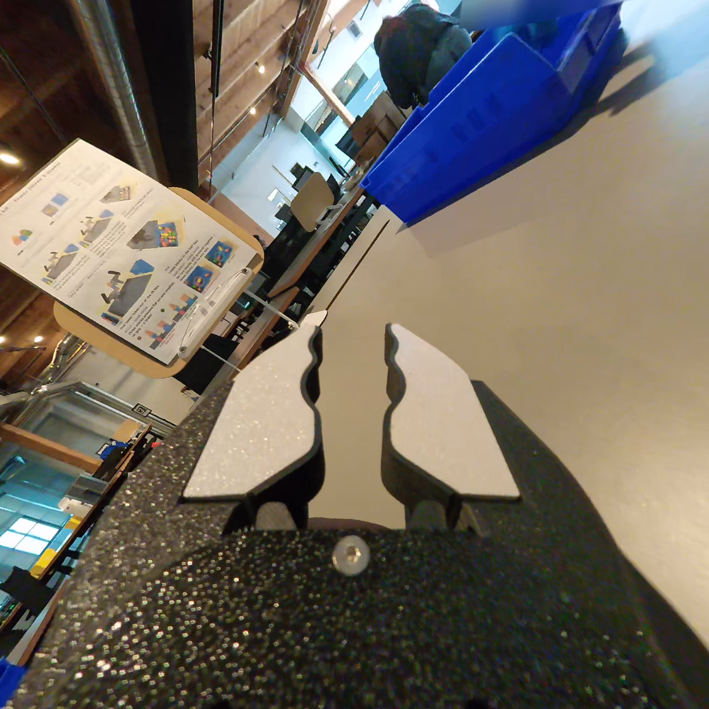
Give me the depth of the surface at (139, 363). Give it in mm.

544

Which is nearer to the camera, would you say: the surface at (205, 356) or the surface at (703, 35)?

surface at (703, 35)

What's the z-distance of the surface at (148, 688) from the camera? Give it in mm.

37

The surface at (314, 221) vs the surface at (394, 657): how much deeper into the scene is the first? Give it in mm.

2007

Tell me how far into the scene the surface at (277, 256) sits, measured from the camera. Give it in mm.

2526

